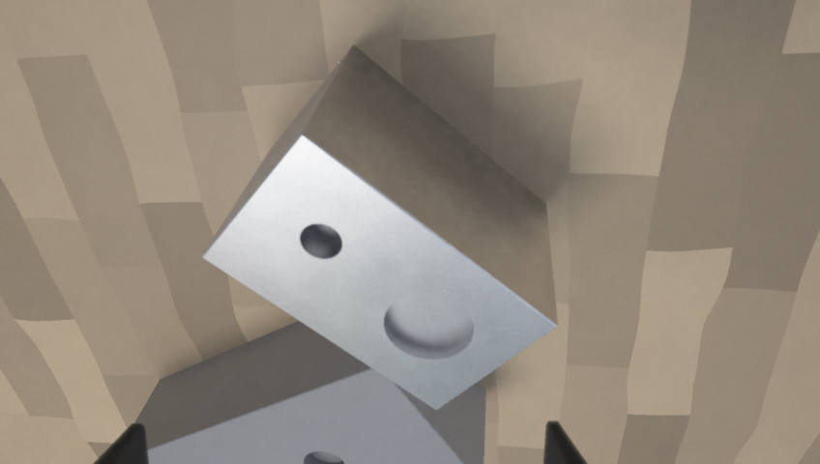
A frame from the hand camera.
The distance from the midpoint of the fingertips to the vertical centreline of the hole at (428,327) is 35 millimetres.
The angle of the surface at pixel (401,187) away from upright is 0 degrees.
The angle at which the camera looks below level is 54 degrees.
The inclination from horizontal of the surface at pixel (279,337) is 90 degrees.
